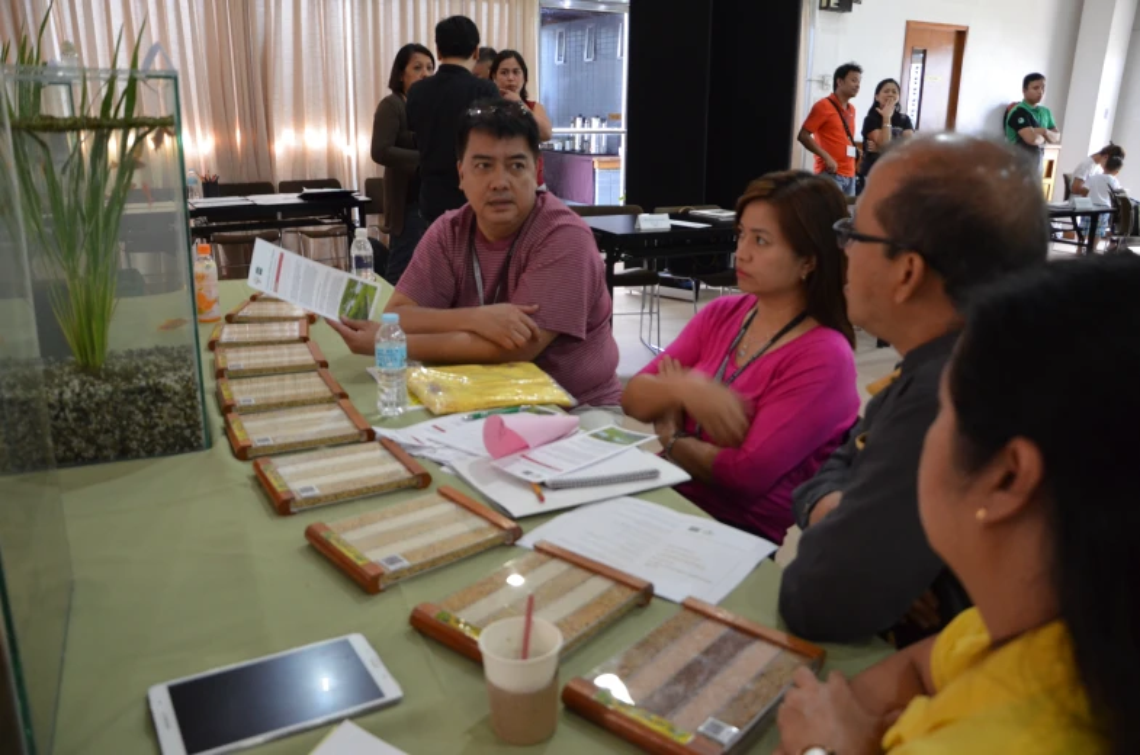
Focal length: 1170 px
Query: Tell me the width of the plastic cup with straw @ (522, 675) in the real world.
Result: 62 mm
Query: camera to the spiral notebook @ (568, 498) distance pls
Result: 1489 mm
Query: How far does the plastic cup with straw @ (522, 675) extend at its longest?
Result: 130 mm
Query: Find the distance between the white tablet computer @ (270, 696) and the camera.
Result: 1089 mm
